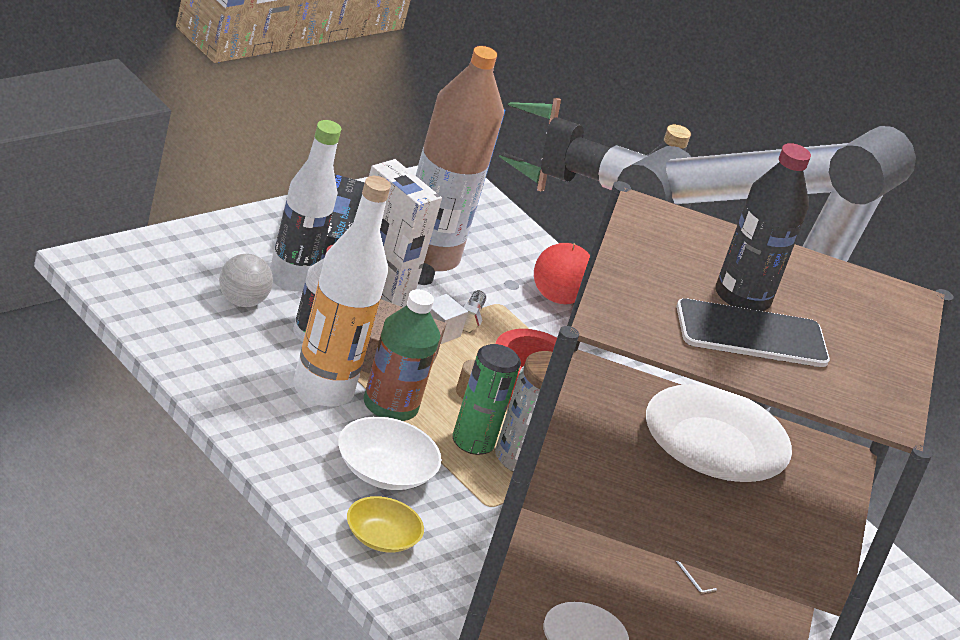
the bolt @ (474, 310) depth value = 3.34 m
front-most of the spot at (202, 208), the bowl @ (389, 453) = the bowl @ (389, 453)
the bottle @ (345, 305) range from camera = 3.07 m
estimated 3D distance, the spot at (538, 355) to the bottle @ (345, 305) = 0.23 m
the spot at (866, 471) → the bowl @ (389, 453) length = 0.57 m
